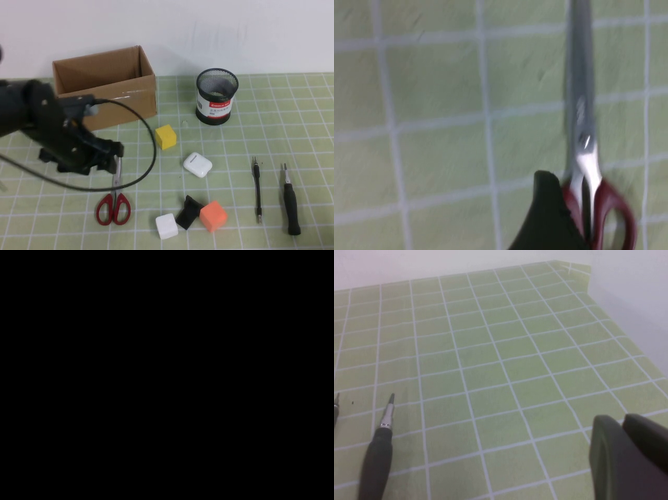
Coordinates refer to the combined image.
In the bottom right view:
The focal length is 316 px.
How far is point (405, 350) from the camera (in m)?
0.40
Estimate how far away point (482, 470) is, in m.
0.27
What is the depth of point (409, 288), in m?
0.53
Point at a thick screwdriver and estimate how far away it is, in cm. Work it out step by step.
Position in the image: (378, 458)
Edge pixels: (368, 445), (392, 450)
Apparent span = sqrt((392 - 368)**2 + (450 - 445)**2) = 25 px
True span ~ 2.3 cm
Distance = focal length * true span / apparent span = 316 * 2.3 / 25 = 29.1 cm
